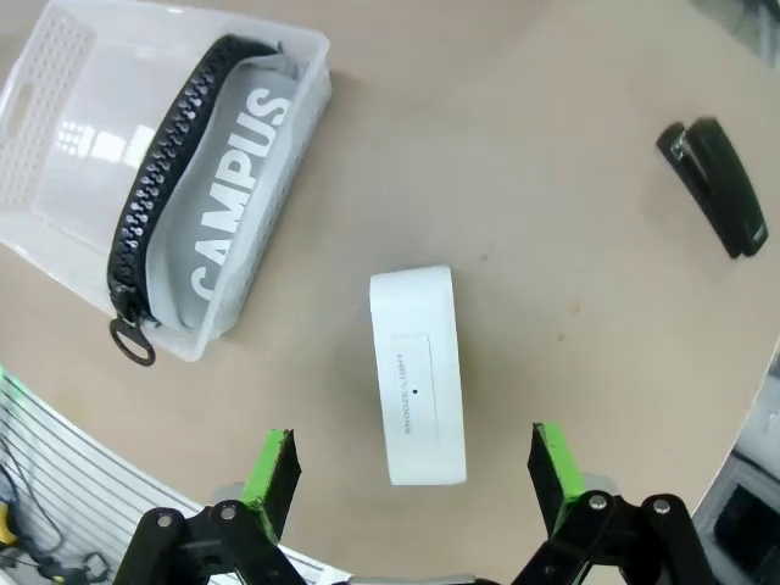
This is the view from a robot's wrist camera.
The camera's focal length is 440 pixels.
[request] What's the minimum gripper opening that fits around the box at (418, 372)? Tell me briefly.
[reply] Probably around 4.6 centimeters.
[request] How much distance separates the camera from the basket at (68, 87)? Tell me briefly.
[reply] Roughly 30.8 centimeters from the viewpoint.
[request] How far away from the viewer does the pouch at (226, 195) sit? Tell me briefly.
[reply] The depth is 27.1 centimeters.
[request] How far is the box at (418, 372) located from the pouch at (226, 195)? Tell me briefly.
[reply] That's roughly 16.7 centimeters.
